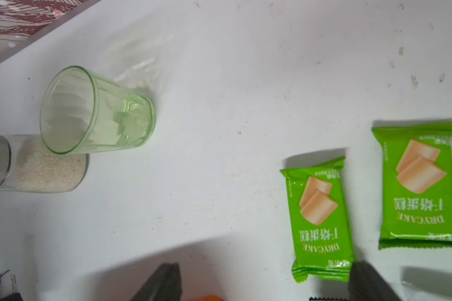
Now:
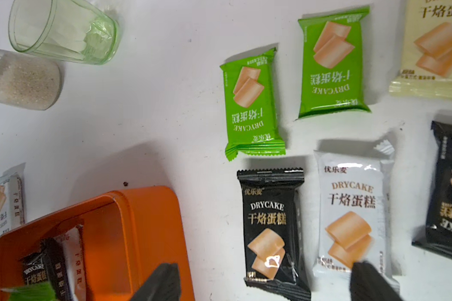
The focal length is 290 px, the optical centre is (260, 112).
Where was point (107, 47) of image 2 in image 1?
[143, 132]
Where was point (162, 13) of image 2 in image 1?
[205, 98]
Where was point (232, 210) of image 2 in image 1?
out of view
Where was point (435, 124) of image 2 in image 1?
out of view
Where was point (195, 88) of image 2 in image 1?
[249, 187]
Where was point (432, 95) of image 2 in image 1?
out of view
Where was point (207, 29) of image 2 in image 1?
[260, 122]
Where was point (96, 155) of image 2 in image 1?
[131, 250]
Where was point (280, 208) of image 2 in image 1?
out of view
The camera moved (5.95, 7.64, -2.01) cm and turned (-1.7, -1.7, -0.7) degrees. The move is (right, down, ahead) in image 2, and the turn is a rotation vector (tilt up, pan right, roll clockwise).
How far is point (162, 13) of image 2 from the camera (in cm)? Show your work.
Match in image 1: (205, 98)
Lens distortion: small, but non-square pixels can throw off triangulation
Depth ≈ 31.1 cm
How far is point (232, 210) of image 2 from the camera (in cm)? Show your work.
Match in image 1: out of view, so can't triangulate
Depth ≈ 24.5 cm
